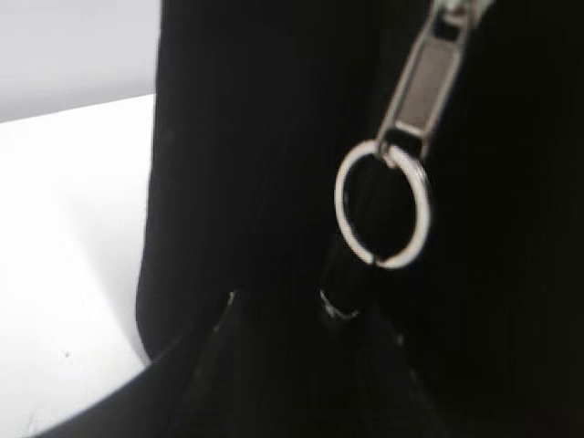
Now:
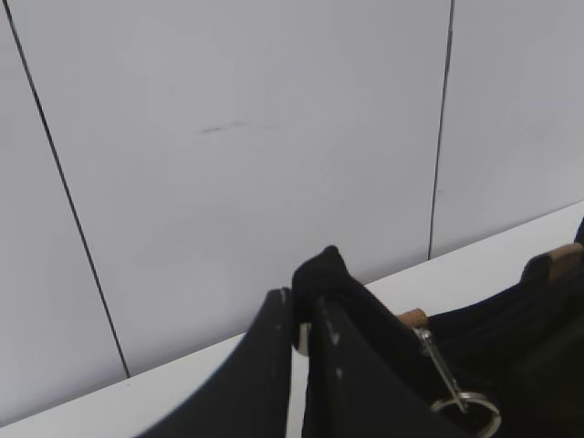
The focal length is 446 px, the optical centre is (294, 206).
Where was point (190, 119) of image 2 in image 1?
out of view
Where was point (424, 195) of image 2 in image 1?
out of view
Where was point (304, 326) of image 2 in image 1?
on the gripper
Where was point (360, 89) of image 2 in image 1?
out of view
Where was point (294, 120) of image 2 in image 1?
out of view
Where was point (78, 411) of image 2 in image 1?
out of view
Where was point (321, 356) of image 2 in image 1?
on the gripper
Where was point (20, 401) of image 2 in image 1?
out of view
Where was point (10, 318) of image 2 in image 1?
out of view
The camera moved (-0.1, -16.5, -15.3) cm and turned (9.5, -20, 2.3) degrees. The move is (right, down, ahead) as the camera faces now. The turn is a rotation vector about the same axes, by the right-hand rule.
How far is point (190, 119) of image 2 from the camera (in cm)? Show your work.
Same point in image 1: out of view, so can't triangulate
Depth ≈ 42.4 cm
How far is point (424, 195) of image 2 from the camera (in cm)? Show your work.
Same point in image 1: out of view, so can't triangulate
Depth ≈ 60.9 cm
